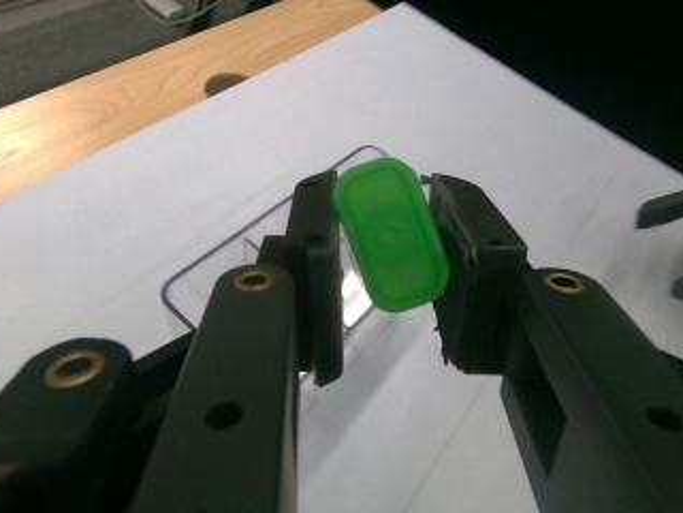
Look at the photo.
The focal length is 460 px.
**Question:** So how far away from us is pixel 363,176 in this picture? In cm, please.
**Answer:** 9.7

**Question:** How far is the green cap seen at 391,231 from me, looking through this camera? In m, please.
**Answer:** 0.096

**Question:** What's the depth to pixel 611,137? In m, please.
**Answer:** 0.473

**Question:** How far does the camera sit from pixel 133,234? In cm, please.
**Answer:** 29.5

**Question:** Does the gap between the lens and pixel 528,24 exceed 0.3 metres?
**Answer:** Yes

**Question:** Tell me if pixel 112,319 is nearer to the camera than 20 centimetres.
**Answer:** No

